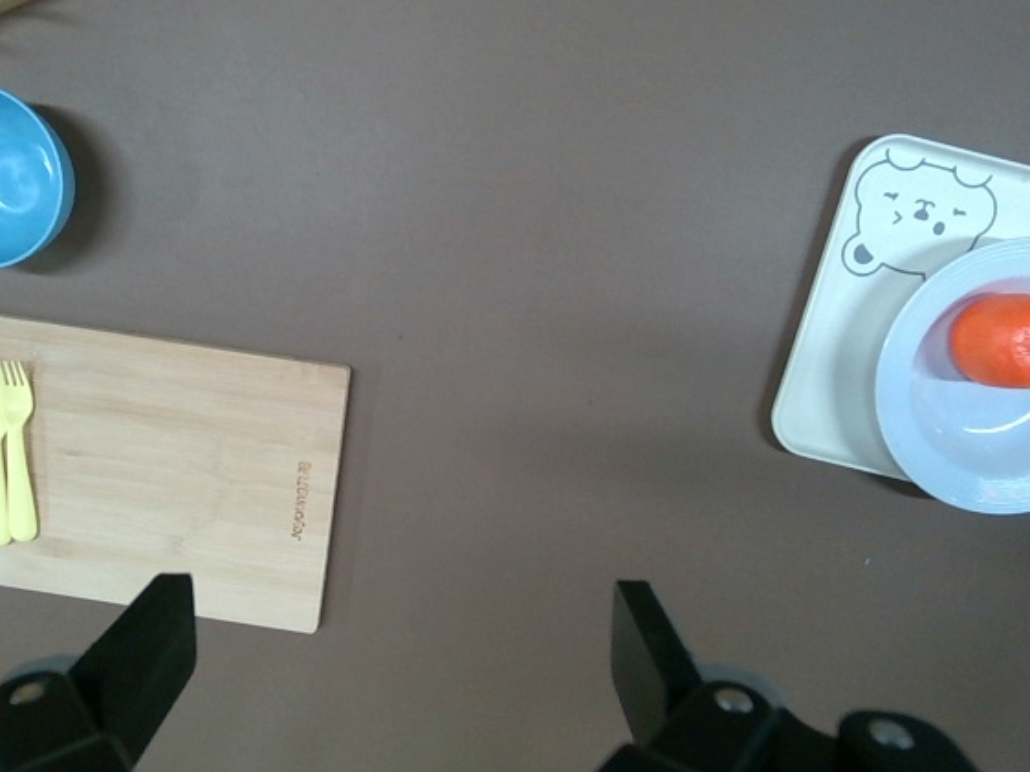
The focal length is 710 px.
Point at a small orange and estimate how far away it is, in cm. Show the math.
Pixel: (990, 329)
Edge pixels: (989, 296), (989, 384)
Size in the image = 384 - 296 = 88 px
Actual size ≈ 6.9 cm
Distance from the camera = focal length * actual size / size in the image = 710 * 6.9 / 88 = 55.7 cm
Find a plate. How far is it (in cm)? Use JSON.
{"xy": [953, 430], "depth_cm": 58.8}
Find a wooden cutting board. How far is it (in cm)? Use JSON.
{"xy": [184, 457], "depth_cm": 59.5}
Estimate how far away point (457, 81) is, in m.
0.554
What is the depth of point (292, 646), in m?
0.634
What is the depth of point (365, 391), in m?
0.595
